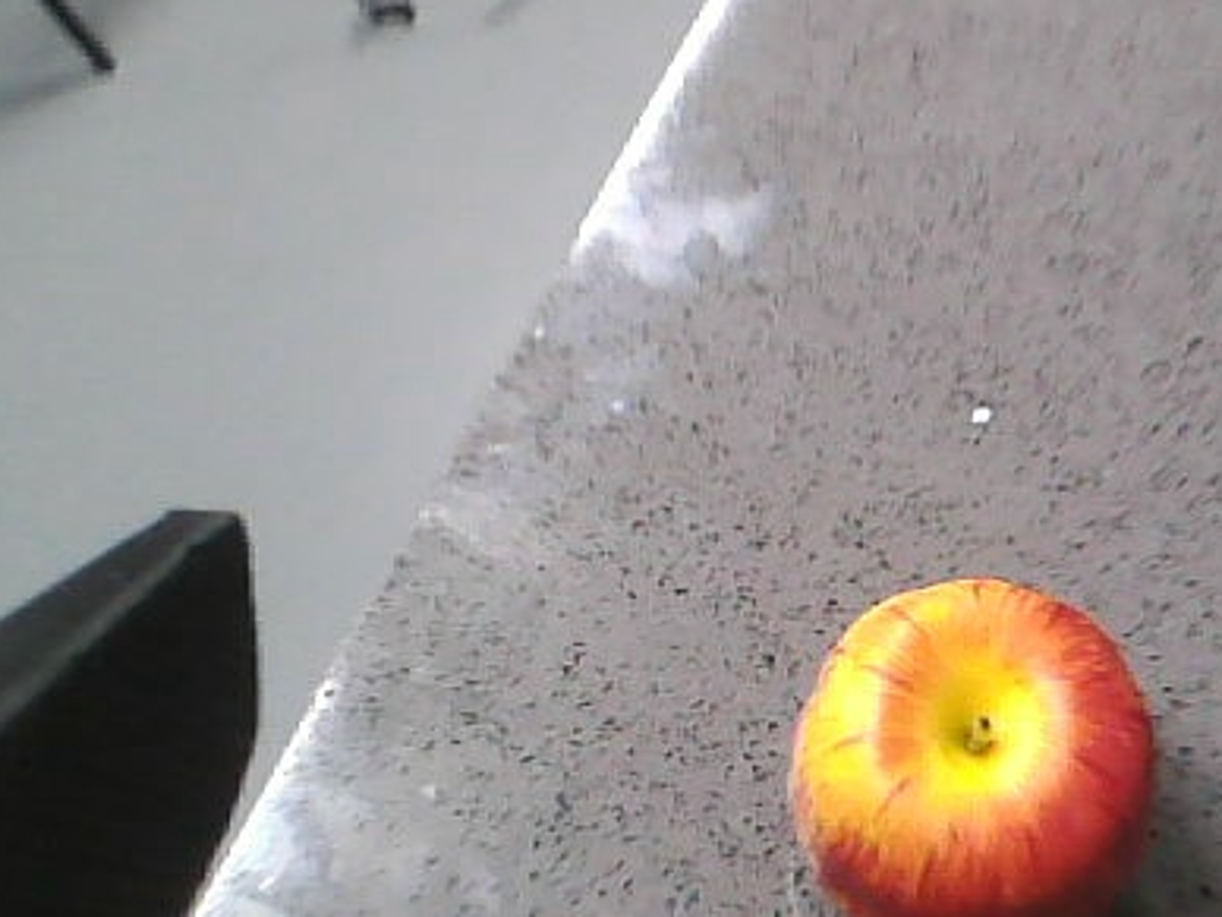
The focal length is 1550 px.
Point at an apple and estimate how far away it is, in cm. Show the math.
Location: (974, 732)
Endpoints: (792, 776), (1151, 776)
Apparent size = 1151 - 792 = 359 px
Actual size ≈ 6.9 cm
Depth = focal length · actual size / apparent size = 1550 · 6.9 / 359 = 29.8 cm
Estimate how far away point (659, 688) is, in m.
0.37
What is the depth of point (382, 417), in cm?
143.2
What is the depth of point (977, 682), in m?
0.31
